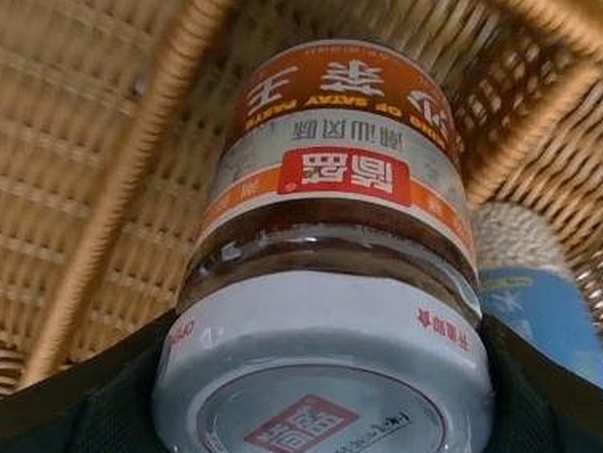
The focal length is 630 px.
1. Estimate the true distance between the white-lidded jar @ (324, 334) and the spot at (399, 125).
58mm
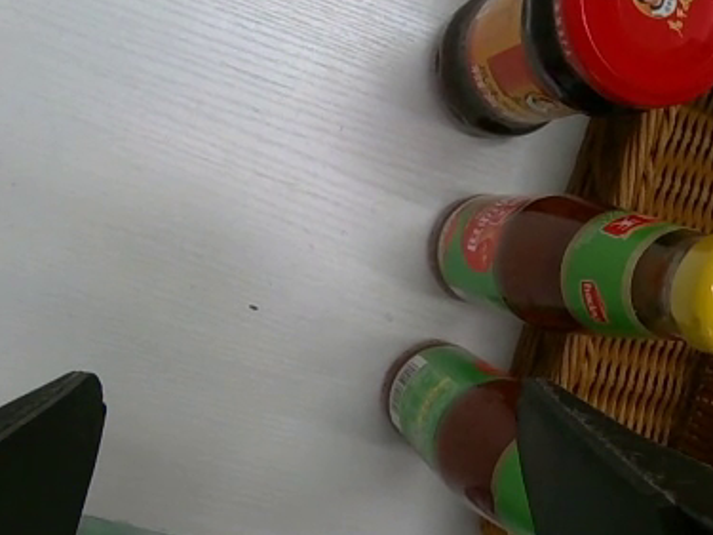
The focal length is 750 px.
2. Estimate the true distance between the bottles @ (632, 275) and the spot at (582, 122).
185mm
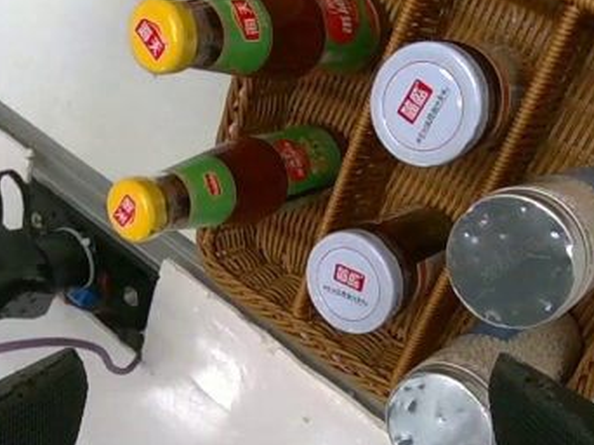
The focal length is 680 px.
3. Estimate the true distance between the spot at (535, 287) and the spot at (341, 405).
307mm
